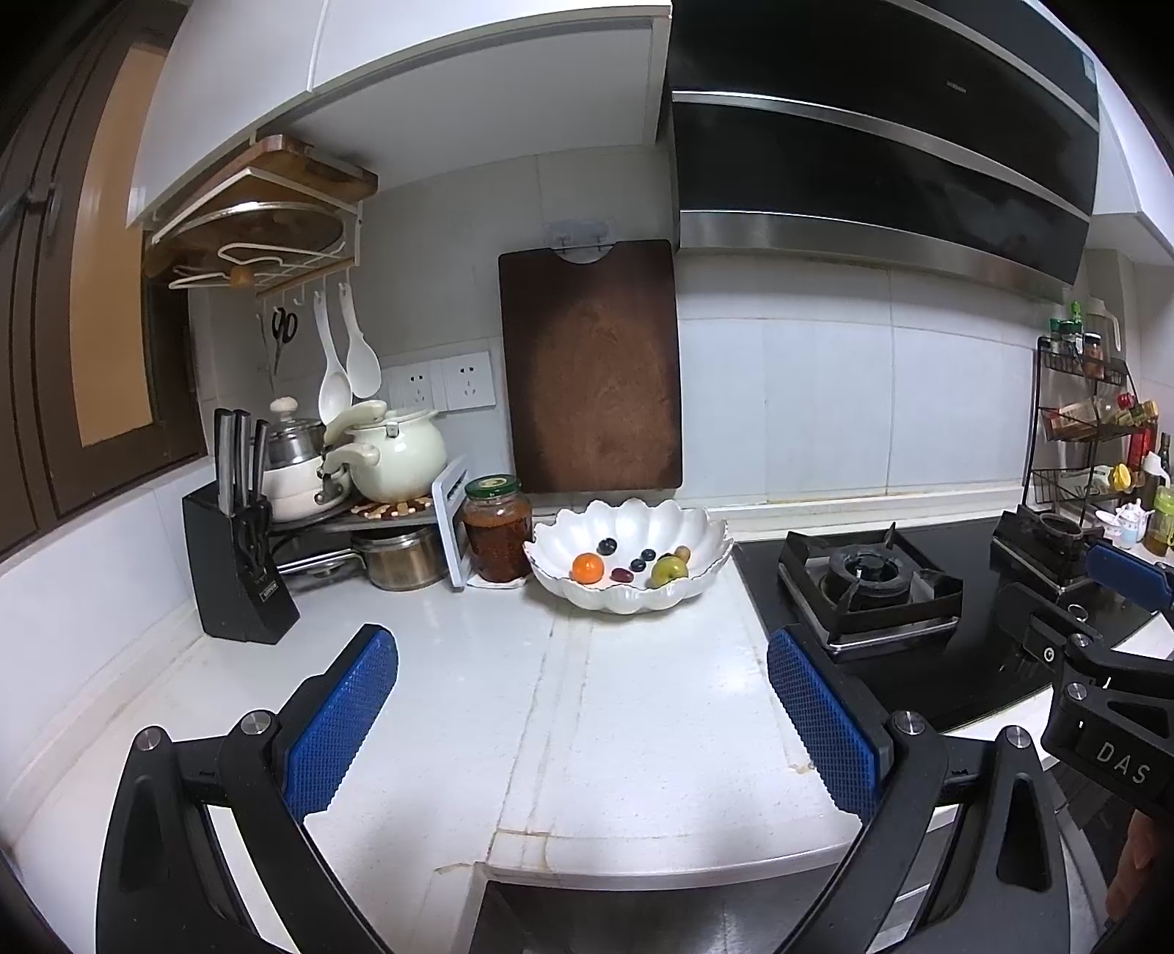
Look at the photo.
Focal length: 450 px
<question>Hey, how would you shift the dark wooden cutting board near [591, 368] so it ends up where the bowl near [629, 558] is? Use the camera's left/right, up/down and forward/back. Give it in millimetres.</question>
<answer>Right 59 millimetres, down 292 millimetres, forward 16 millimetres</answer>
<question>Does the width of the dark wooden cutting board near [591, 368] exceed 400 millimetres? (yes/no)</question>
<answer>No</answer>
